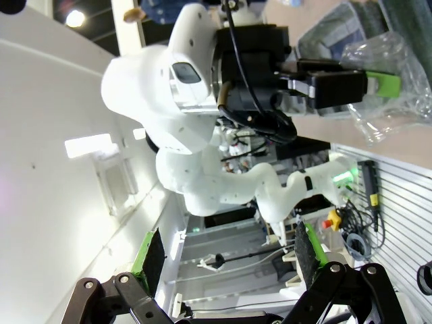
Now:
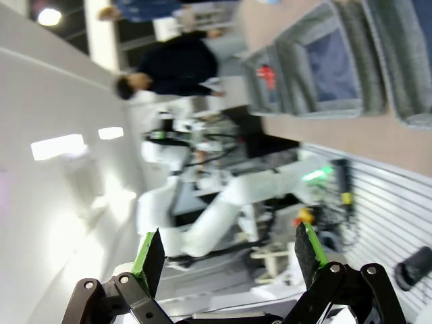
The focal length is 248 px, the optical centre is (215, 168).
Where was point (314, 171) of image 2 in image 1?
[342, 173]
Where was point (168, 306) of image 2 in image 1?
[194, 306]
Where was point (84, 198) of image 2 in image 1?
[115, 196]
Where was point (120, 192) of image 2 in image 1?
[151, 190]
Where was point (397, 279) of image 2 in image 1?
[419, 283]
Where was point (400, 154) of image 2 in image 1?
[422, 155]
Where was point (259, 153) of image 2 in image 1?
[290, 155]
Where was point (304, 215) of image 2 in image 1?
[332, 217]
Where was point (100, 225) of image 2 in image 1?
[131, 223]
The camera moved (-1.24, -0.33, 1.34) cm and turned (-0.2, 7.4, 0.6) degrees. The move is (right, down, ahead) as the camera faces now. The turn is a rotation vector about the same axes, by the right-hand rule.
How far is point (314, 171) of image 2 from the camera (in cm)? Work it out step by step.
Same point in image 1: (342, 173)
Lens distortion: too large to triangulate
Estimated depth ≈ 92.3 cm
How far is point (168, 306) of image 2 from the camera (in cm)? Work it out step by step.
Same point in image 1: (194, 306)
Lens distortion: too large to triangulate
Estimated depth ≈ 317.1 cm
